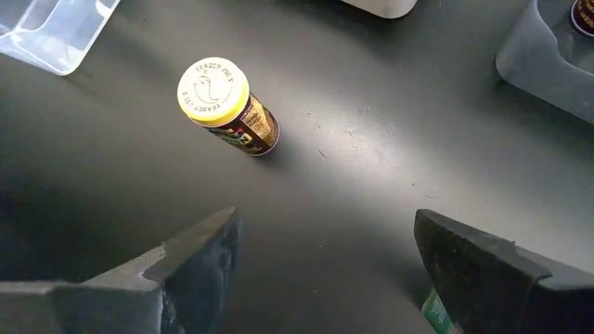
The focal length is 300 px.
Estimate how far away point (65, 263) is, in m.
0.34
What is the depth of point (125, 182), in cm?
34.4
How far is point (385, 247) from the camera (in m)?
0.28
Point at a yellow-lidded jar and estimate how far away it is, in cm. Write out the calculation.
Pixel: (219, 105)
Edge pixels: (208, 130), (249, 89)
Span in pixels = √((249 - 208)² + (130 - 89)²) = 58 px
Actual span ≈ 4.3 cm
Depth = focal length · actual span / span in pixels = 300 · 4.3 / 58 = 22.2 cm
